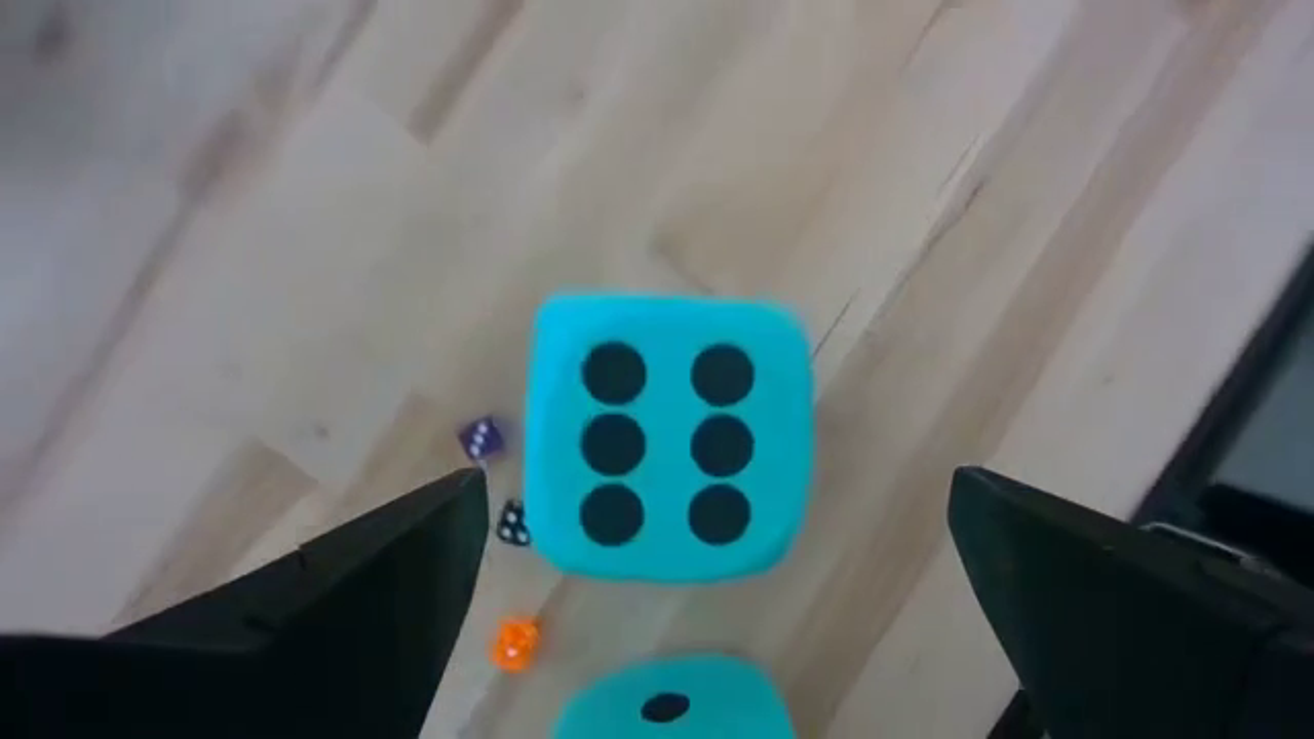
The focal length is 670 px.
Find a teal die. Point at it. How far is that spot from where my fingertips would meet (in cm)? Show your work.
Where the fingertips would meet: pixel (724, 491), depth ≈ 11.0 cm
Teal die: pixel (668, 407), depth ≈ 17.8 cm
Forward = object depth − fingertip depth = 17.8 − 11.0 = 6.8 cm
Right of the fingertips ≈ -0.9 cm
Down from the fingertips ≈ -1.0 cm
Distance = √(forward² + right² + down²) = √(6.8² + (-0.9)² + (-1.0)²) = 6.9 cm
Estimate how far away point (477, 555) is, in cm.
10.4
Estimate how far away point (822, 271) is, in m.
0.26
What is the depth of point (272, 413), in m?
0.25
